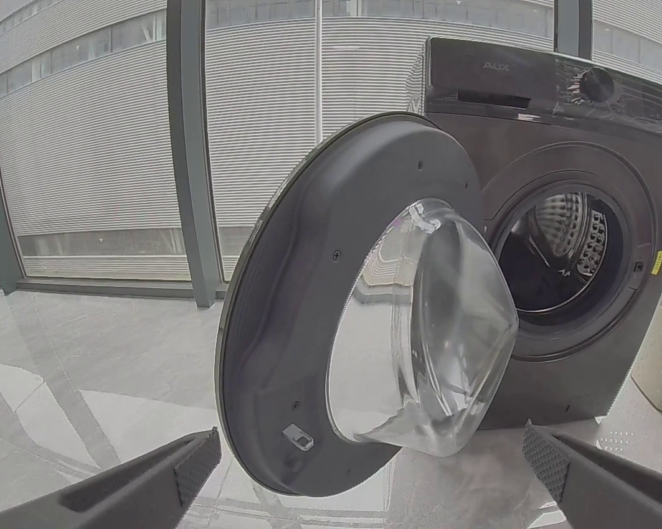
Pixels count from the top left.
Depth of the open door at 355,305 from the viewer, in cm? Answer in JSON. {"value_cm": 26}
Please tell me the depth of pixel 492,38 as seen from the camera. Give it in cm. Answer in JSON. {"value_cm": 98}
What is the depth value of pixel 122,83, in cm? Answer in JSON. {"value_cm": 117}
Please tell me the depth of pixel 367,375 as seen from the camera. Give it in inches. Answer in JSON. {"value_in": 10}
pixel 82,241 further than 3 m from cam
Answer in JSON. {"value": false}
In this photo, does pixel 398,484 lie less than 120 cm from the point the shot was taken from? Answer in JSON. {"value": true}
